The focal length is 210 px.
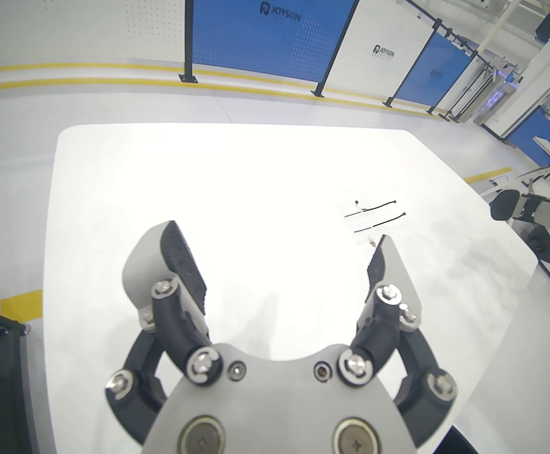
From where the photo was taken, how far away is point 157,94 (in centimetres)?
147.2

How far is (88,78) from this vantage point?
132.7 cm

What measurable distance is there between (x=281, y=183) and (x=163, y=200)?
190mm

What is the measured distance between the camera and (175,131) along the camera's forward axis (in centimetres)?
36.0

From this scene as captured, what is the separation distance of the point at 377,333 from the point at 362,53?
3.040 meters

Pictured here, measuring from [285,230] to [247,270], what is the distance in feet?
0.288

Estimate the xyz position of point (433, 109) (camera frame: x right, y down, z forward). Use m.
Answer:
(2.632, -2.010, 3.368)

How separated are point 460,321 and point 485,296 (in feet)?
0.380

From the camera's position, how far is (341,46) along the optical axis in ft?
6.704

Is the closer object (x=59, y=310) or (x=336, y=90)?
(x=59, y=310)

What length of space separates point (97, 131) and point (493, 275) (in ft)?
2.561

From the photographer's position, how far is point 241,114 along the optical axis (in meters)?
1.637

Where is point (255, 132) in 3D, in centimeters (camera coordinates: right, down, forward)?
(-5.3, -20.4, 44.0)

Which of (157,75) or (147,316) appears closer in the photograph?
(147,316)

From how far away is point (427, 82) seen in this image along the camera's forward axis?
9.454 feet

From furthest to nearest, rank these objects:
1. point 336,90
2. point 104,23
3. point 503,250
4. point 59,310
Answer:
1. point 336,90
2. point 104,23
3. point 503,250
4. point 59,310

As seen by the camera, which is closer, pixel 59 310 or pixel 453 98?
pixel 59 310

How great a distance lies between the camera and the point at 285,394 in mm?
53

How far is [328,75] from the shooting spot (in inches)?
89.43

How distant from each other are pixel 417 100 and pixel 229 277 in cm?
417.5

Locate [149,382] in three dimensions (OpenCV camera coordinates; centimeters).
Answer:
(-4.6, 5.5, 6.9)

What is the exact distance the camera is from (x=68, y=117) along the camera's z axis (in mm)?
1101

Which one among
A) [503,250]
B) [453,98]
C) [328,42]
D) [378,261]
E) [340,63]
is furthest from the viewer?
[453,98]
